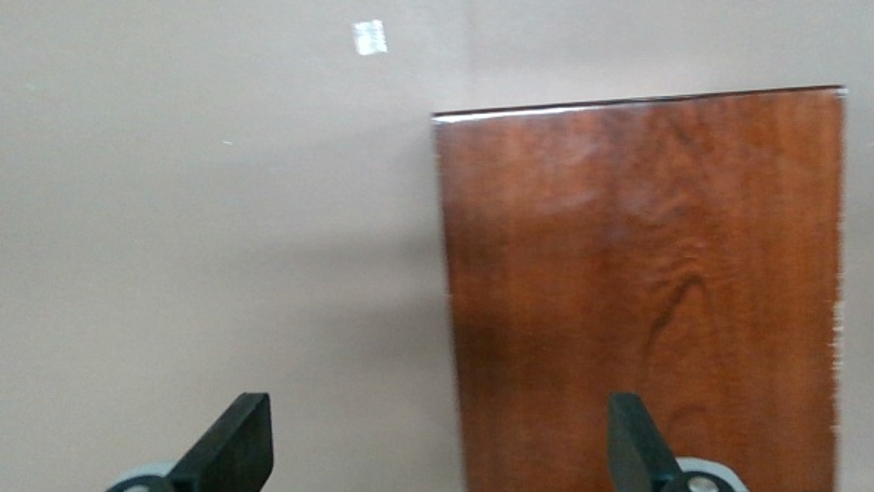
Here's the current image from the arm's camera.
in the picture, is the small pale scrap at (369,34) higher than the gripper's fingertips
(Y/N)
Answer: Y
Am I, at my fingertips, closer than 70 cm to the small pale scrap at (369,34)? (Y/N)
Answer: Y
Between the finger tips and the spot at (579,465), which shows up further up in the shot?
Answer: the finger tips
